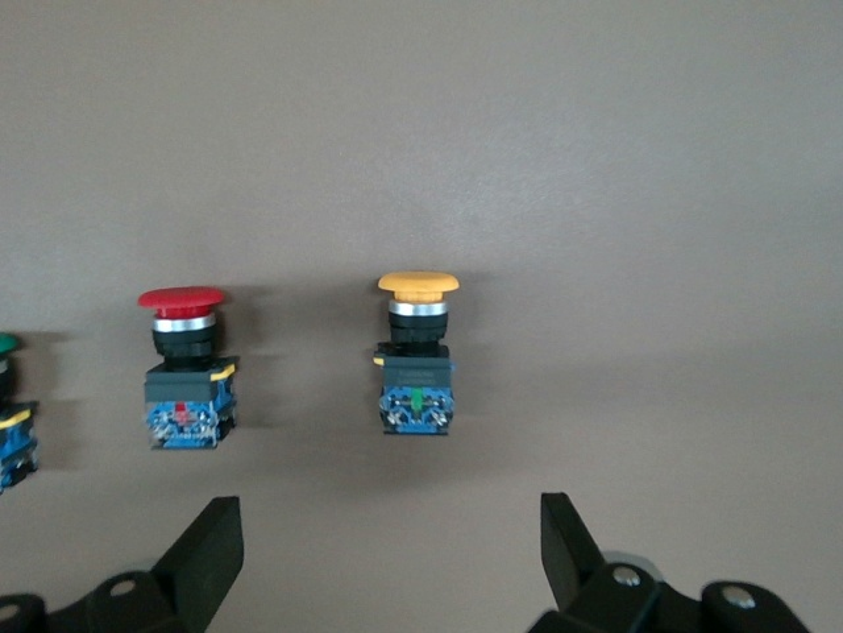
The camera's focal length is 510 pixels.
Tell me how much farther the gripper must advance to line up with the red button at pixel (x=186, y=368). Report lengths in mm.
93 mm more.

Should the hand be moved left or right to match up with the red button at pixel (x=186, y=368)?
I'm going with left.

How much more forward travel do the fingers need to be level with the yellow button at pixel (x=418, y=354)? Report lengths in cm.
Something like 9.5 cm.

